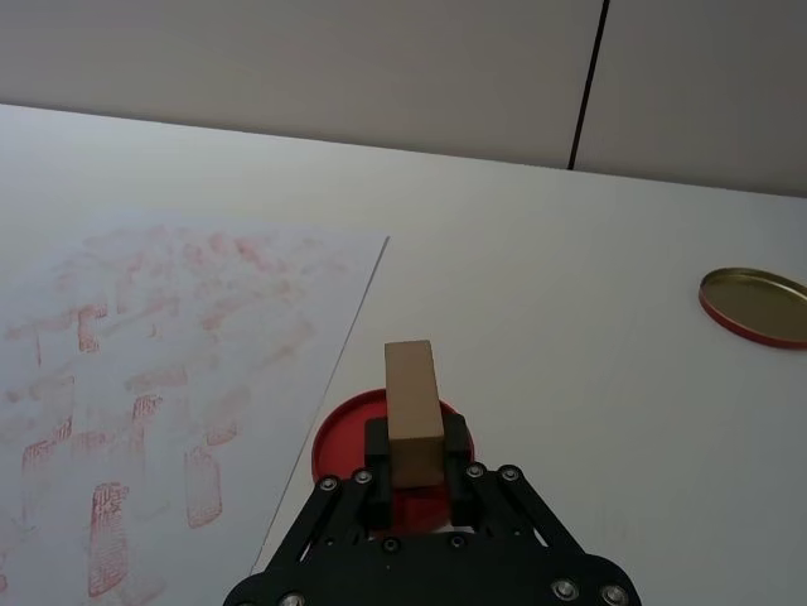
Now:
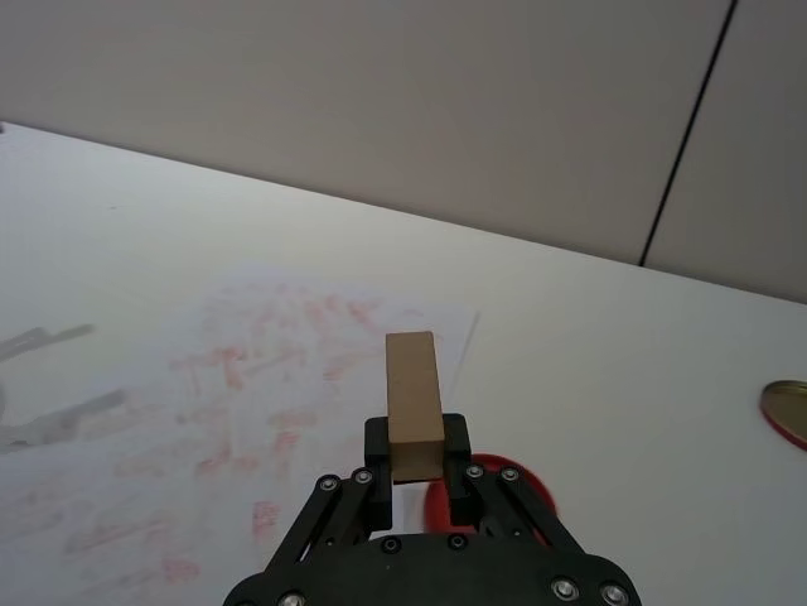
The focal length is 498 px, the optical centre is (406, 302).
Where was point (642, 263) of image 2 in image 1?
[571, 165]
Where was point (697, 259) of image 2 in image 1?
[628, 157]
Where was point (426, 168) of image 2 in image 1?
[325, 85]
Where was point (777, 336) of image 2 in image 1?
[712, 227]
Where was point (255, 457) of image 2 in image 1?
[105, 430]
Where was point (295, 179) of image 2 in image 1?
[181, 116]
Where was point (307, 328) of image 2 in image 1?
[183, 274]
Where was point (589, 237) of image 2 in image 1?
[512, 146]
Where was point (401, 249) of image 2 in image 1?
[301, 177]
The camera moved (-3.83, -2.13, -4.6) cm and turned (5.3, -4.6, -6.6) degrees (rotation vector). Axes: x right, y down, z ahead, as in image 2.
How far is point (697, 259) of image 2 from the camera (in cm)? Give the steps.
Match in image 1: (628, 157)
Lens distortion: small
With the camera's turn undone = (628, 157) rotated by (-5.3, 4.6, 6.6) degrees = (686, 230)
Shift in y = 230 - 259 = -29 px
Pixels from centre = 230 - 302 = -72 px
Depth = (focal length × move down - pixels from centre × move ahead) / shift = (498 × (-2.13) - (-72) × (-4.6)) / (-29) = (-1060.74 - 331.2) / (-29) = -1391.94 / (-29) = 48.0 cm
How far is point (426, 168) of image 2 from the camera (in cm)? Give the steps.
Match in image 1: (325, 85)
Lens distortion: small
With the camera's turn undone = (325, 85) rotated by (-5.3, 4.6, 6.6) degrees = (389, 134)
Shift in x = 389 - 426 = -37 px
Pixels from centre = 389 - 406 = -17 px
Depth = (focal length × move right - pixels from centre × move ahead) / shift = (498 × (-3.83) - (-17) × (-4.6)) / (-37) = (-1907.34 - 78.2) / (-37) = -1985.54 / (-37) = 53.7 cm
